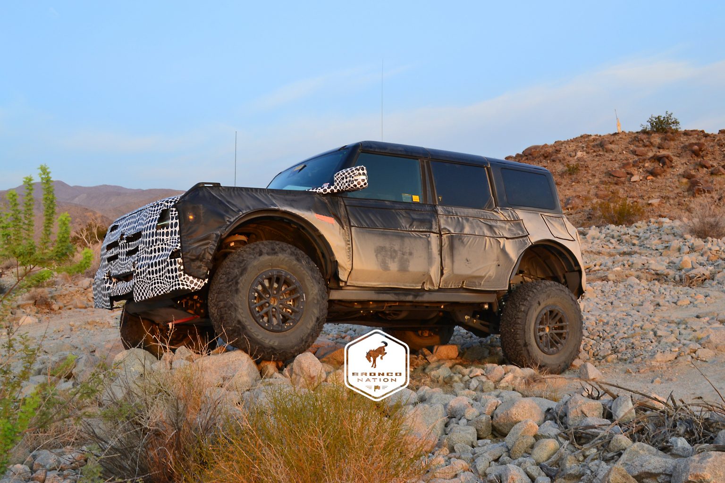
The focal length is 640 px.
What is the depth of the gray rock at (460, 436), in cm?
404.7
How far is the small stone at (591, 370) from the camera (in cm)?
575.4
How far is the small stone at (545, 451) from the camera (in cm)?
359.6
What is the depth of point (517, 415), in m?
4.188
